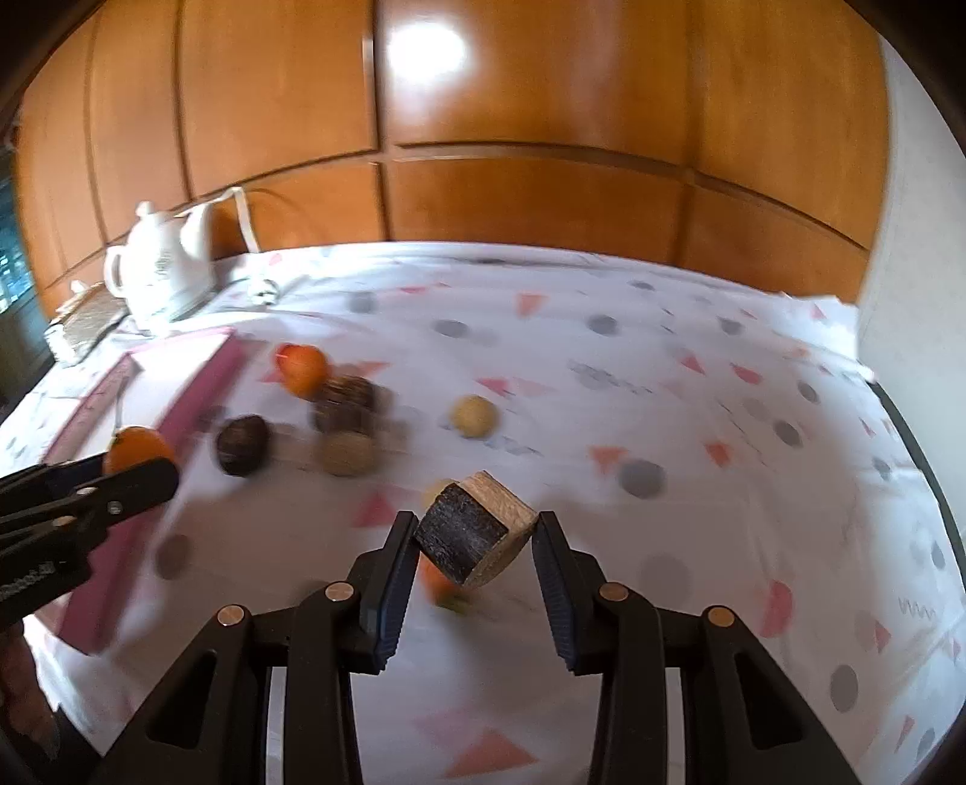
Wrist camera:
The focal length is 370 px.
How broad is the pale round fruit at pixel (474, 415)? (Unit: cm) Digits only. 2.9
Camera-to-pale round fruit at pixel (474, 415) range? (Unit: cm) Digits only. 22.7
